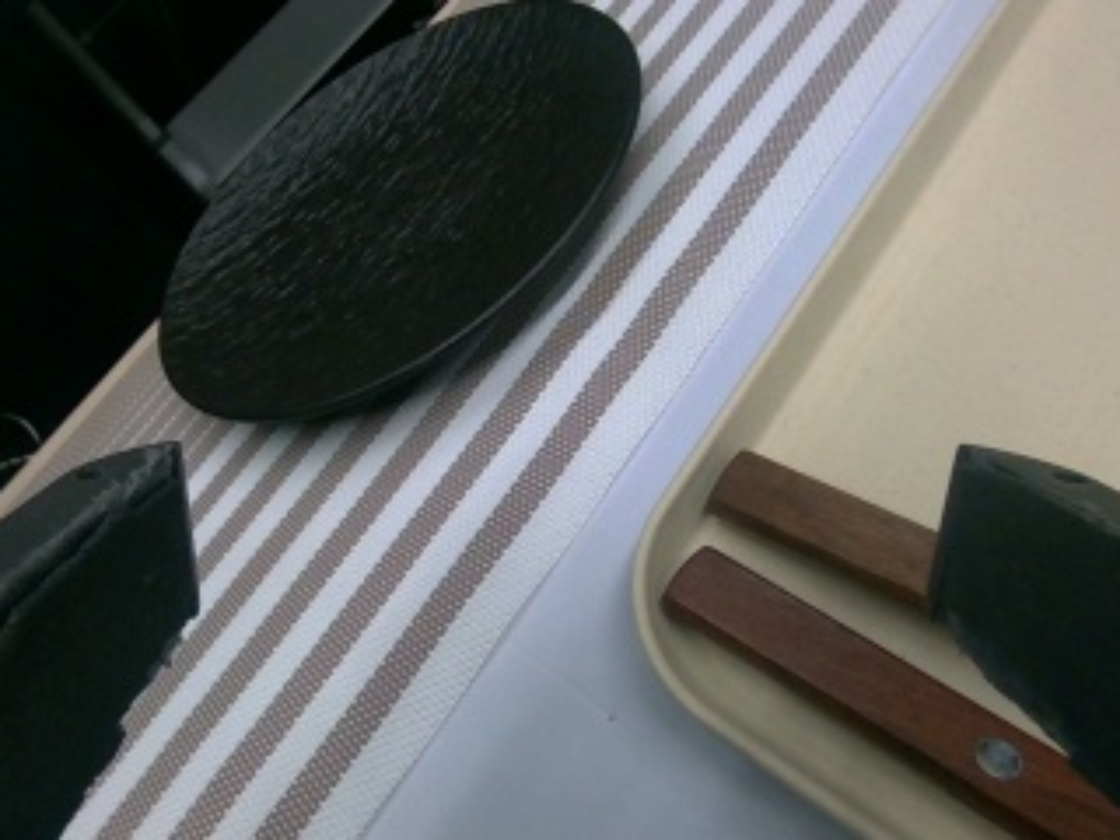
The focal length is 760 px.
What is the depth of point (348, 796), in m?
0.180
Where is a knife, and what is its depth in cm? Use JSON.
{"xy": [873, 684], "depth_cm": 13.0}
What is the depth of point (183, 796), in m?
0.203
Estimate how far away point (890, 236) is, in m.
0.190
